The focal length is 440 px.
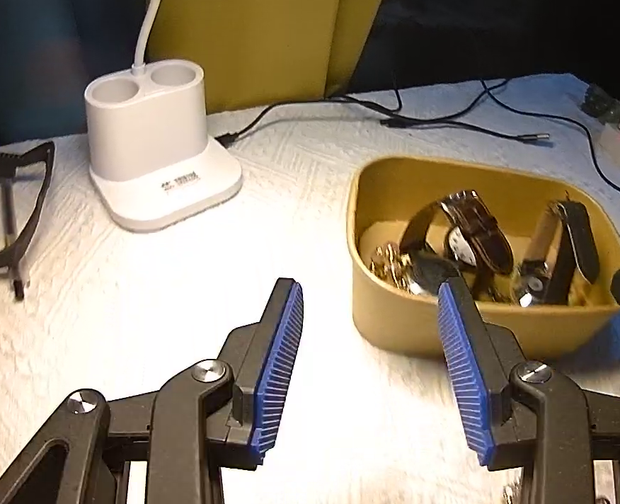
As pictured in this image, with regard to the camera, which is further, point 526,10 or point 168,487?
point 526,10

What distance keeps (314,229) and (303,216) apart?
14 mm

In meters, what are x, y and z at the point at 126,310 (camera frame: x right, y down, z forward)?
(-0.102, 0.035, 0.227)

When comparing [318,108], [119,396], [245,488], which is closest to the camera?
[245,488]

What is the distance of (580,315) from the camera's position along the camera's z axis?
0.179 m

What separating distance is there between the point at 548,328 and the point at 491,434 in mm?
146

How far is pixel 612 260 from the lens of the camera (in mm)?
216

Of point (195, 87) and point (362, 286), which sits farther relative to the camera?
point (195, 87)

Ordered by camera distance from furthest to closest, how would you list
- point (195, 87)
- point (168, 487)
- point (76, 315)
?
point (195, 87) > point (76, 315) > point (168, 487)

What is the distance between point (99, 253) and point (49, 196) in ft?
0.256

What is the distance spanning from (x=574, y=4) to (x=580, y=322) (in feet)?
2.216

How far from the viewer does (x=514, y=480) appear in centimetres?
17.2

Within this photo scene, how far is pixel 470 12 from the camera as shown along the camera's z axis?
0.455 metres

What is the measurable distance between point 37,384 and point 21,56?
0.251 m

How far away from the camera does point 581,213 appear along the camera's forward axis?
0.657ft

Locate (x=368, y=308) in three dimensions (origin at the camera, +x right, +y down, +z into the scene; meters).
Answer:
(0.027, 0.028, 0.208)

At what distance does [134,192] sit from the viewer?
0.279 meters

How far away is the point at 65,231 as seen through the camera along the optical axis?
0.261m

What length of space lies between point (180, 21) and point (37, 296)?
0.778ft

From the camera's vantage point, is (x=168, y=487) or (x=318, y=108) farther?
(x=318, y=108)

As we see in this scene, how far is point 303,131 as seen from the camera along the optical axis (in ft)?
1.224

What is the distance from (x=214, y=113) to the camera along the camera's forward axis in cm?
38.3

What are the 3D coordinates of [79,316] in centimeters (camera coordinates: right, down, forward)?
(-12.9, 4.0, 21.9)
